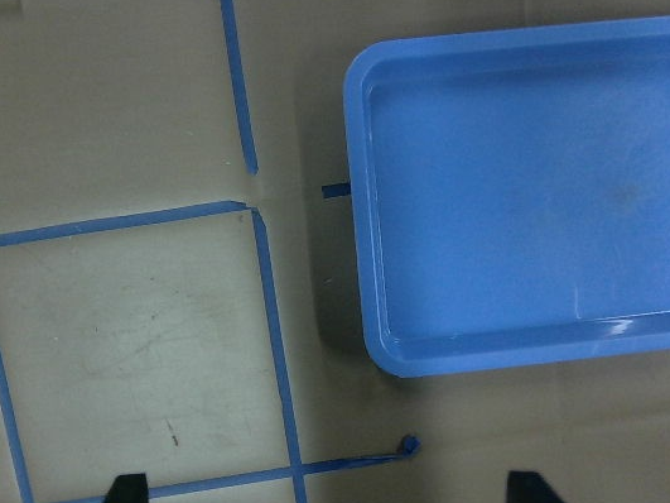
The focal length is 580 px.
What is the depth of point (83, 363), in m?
0.506
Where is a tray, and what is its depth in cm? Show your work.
Position in the image: (517, 156)
Opposite edges: (511, 31), (540, 362)
Apparent span = √((540 - 511)² + (362 - 31)²) = 332 px
Real span ≈ 26.3 cm
Depth = focal length × real span / apparent span = 580 × 26.3 / 332 = 45.9 cm
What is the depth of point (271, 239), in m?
0.495
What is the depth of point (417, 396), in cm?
51.6
